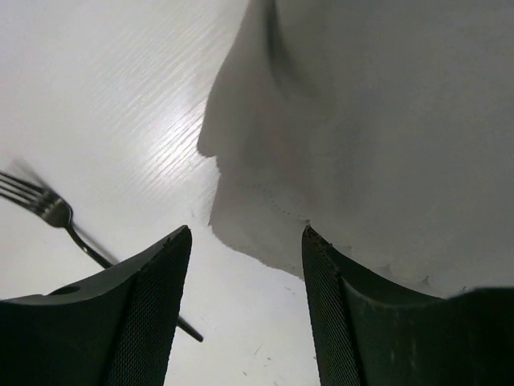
### Please report the distance between the fingertips and the fork.
Around 7.3 inches to the fork.

